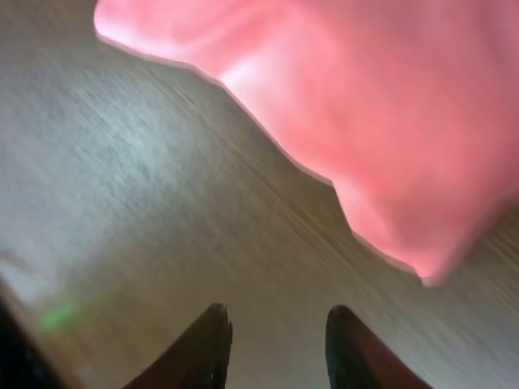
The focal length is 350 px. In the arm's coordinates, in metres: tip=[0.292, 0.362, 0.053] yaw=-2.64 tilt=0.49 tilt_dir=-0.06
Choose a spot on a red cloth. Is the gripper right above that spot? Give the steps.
Red cloth: at (439, 102)
Spot straight below the gripper: (335, 253)
Offset right in the picture ≈ 0.036 m
Offset up in the picture ≈ 0.061 m
Picture right, in the arm's axes = (cos(yaw), sin(yaw)) = (cos(-2.64), sin(-2.64)) = (-0.877, -0.481)
Picture up, in the arm's axes = (-sin(yaw), cos(yaw)) = (0.481, -0.877)
Move = offset right × picture right + offset up × picture up = 0.036 × (-0.877, -0.481) + 0.061 × (0.481, -0.877) = (-0.002, -0.071) m
Target = tip + move = (0.292, 0.362) + (-0.002, -0.071) = (0.290, 0.291) m
Distance to move = √((-0.002)² + (-0.071)²) = 0.071 m
Lined up (within 0.02 m)? 0.071 ≥ 0.02, so no
